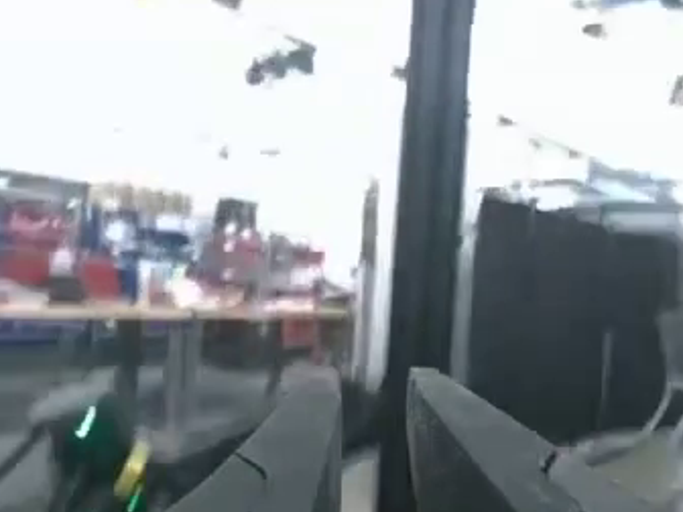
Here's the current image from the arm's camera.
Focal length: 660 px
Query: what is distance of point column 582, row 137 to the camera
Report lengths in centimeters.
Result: Close to 362.0 cm.
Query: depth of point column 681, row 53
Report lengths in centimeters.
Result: Depth: 360.4 cm.
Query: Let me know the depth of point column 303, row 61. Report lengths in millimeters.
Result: I'd estimate 3347 mm.
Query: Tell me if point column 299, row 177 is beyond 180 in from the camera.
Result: No
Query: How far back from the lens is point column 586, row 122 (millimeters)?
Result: 3620 mm from the camera.
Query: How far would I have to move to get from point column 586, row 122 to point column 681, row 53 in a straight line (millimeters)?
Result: About 610 mm.
